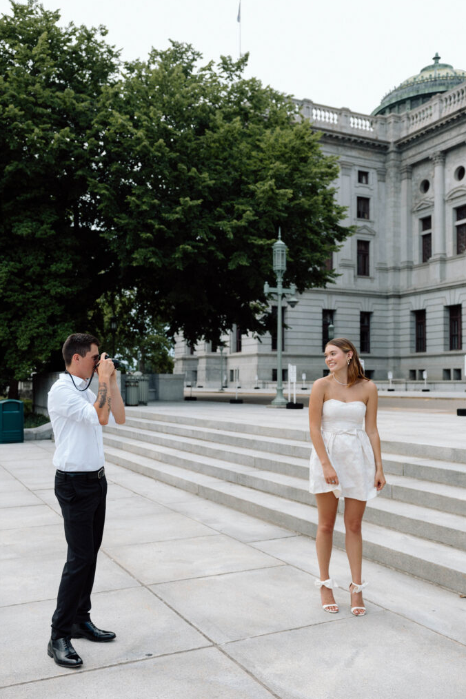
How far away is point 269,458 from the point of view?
909cm

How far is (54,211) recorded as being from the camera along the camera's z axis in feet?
73.2

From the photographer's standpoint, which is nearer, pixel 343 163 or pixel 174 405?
pixel 174 405

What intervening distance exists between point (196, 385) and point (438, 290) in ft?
70.9

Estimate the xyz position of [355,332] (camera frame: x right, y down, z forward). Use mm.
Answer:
(9627, -1328, 47951)

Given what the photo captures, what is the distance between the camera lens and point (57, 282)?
21.6m

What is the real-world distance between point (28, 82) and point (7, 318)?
8.29m

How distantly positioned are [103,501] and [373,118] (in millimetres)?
50603

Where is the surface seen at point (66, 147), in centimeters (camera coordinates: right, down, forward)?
(-568, -690, 2078)

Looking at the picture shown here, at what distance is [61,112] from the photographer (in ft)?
73.1

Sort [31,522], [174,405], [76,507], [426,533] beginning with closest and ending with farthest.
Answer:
[76,507] < [426,533] < [31,522] < [174,405]

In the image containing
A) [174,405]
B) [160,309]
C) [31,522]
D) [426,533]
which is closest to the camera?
[426,533]

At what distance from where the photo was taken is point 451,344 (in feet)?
147

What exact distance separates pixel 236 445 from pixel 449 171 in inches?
1578

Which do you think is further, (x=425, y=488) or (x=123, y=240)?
(x=123, y=240)

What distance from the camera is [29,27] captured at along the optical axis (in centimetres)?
2284

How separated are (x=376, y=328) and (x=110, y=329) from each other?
2836 centimetres

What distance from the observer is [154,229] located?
20.3m

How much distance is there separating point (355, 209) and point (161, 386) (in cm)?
2920

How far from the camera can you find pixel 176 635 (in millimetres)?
4159

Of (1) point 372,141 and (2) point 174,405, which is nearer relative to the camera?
(2) point 174,405

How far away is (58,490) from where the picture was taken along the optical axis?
3892 millimetres

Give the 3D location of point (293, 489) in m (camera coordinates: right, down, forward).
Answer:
(0.75, 1.75, 7.63)
